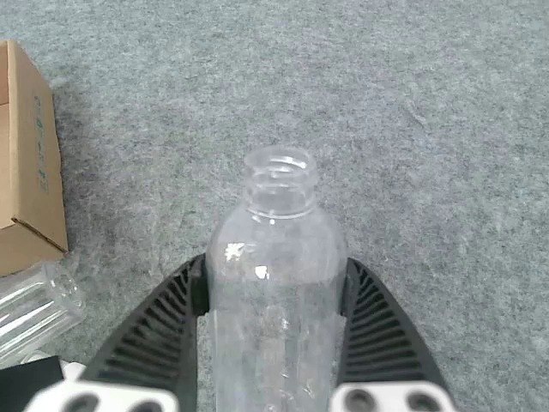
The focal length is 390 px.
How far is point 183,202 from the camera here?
0.25 meters

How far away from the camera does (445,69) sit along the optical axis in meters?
0.29

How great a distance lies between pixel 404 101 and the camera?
0.28 meters

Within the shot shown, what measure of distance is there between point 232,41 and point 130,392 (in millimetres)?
297

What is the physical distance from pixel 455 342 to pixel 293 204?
151mm

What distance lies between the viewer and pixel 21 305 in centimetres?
22.9

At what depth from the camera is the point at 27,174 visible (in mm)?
217

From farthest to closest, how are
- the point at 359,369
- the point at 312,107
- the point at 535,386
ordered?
the point at 312,107 > the point at 535,386 > the point at 359,369

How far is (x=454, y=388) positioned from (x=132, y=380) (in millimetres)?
186

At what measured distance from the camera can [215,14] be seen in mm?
335

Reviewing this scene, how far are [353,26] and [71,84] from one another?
0.23 metres

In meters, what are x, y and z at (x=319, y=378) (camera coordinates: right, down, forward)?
(0.017, 0.062, 0.139)

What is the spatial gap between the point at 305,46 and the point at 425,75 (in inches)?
3.70

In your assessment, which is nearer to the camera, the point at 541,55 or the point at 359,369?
the point at 359,369

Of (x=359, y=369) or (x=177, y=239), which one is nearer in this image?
(x=359, y=369)

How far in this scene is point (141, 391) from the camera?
0.243 feet

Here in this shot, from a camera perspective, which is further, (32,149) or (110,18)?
(110,18)

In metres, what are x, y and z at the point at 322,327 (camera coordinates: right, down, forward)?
(0.017, 0.041, 0.130)

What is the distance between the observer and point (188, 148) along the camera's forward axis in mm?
273

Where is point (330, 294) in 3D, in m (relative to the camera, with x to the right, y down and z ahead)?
(0.019, 0.029, 0.126)

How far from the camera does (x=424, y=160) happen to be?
0.860 ft

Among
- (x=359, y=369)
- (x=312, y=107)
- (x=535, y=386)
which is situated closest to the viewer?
(x=359, y=369)

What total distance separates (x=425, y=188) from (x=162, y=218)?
171 mm
